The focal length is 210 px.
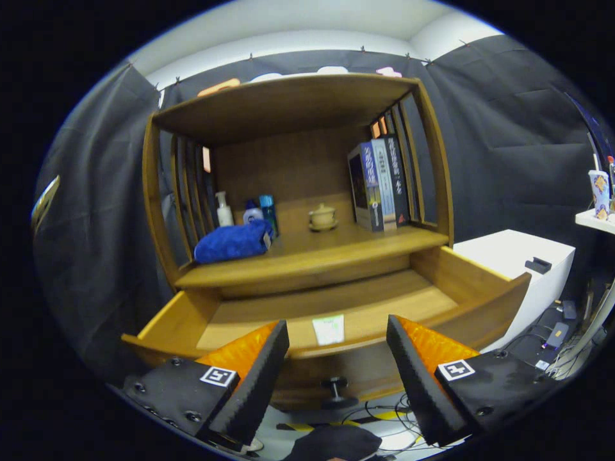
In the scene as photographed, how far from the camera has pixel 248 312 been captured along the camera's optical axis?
0.421 metres

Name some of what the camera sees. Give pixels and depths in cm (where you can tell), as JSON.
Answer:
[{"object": "drawer", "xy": [330, 307], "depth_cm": 39.5}, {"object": "white box", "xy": [516, 262]}, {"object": "floor", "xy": [368, 410]}, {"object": "worktop", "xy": [330, 246], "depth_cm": 44.2}, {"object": "small lidded cup", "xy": [323, 216], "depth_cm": 60.5}, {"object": "wooden cabinet", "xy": [298, 192], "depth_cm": 69.4}]

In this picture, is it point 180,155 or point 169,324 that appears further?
point 180,155

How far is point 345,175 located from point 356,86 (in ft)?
1.222

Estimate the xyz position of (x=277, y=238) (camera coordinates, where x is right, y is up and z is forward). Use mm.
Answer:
(-91, -27, 631)

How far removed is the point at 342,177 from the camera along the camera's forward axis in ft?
2.260

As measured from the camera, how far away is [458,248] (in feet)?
2.000

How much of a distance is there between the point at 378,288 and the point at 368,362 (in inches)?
12.16

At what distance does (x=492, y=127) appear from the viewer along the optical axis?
74.9 cm

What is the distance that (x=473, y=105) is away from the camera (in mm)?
763

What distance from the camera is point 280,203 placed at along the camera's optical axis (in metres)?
0.698

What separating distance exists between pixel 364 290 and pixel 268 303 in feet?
0.727

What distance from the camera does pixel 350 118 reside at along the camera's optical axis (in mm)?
569

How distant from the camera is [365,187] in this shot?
1.647 ft

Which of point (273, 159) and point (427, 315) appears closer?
point (427, 315)

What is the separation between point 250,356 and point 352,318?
0.961 ft

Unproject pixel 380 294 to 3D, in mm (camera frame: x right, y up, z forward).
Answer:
(152, -155, 404)

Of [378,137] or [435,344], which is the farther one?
[378,137]
